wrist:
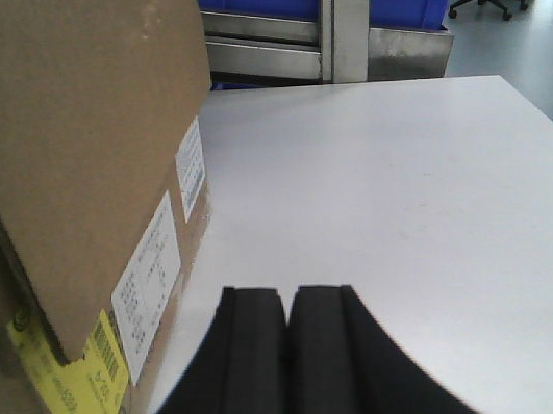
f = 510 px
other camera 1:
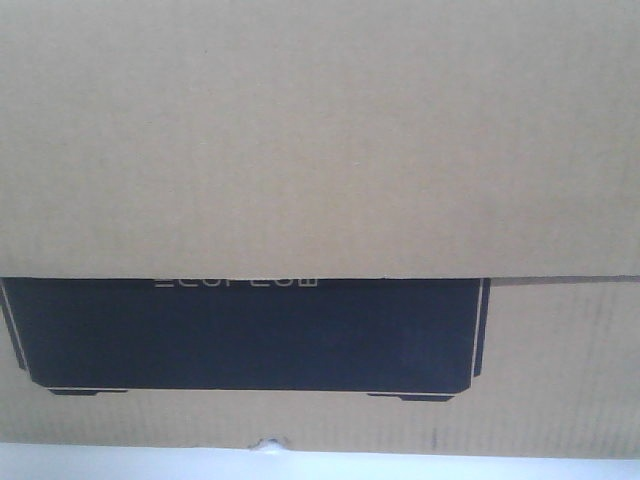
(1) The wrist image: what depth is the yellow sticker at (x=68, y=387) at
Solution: Around 20.2cm.
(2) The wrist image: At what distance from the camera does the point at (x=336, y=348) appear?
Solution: Around 8.9cm.
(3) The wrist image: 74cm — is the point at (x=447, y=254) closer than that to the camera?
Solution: Yes.
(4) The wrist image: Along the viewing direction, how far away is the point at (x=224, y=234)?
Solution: Around 43.2cm.
